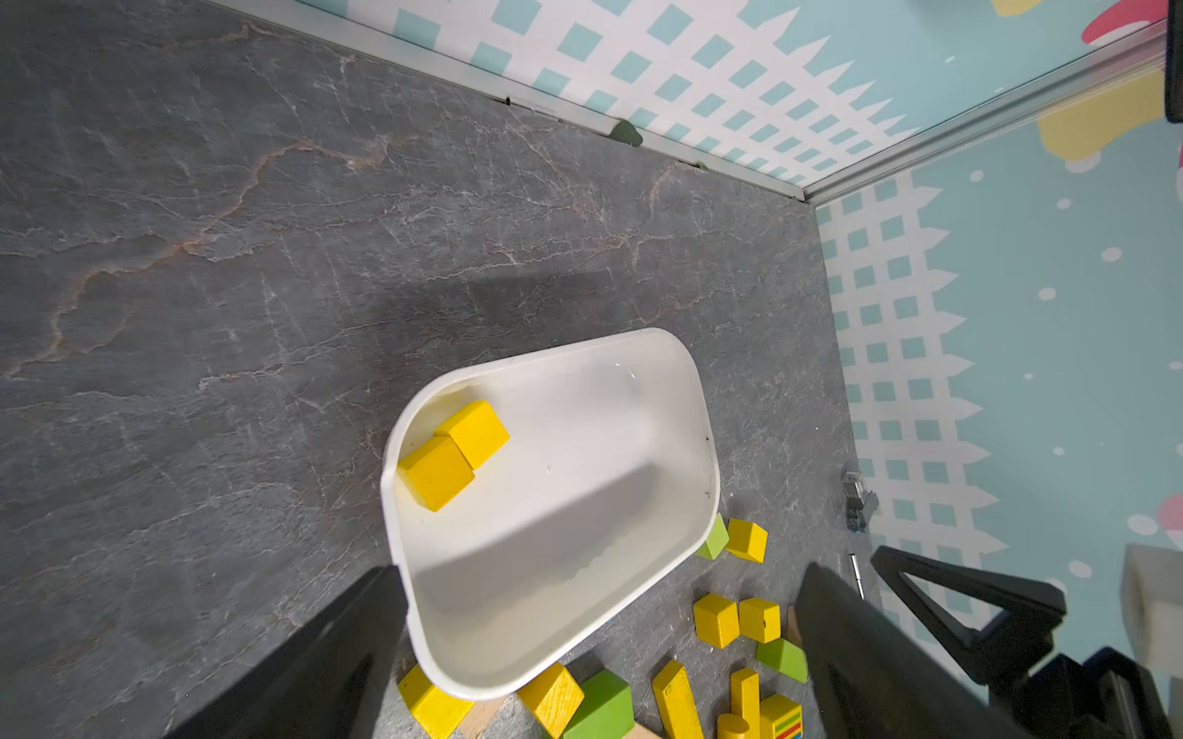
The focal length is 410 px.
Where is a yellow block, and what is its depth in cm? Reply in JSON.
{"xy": [478, 432], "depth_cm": 26.0}
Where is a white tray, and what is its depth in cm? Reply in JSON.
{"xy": [589, 506], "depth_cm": 33.5}
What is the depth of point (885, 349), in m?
0.673
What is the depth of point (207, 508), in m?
0.202
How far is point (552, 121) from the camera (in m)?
0.367
